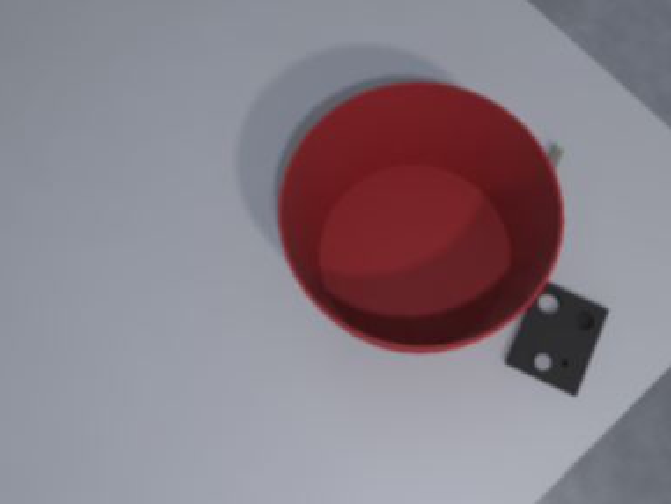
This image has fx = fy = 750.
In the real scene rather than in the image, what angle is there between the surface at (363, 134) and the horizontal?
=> About 81°
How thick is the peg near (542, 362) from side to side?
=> About 0.016 m
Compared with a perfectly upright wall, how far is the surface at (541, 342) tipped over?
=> About 90°
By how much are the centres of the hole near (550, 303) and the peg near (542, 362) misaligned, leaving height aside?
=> About 0.062 m
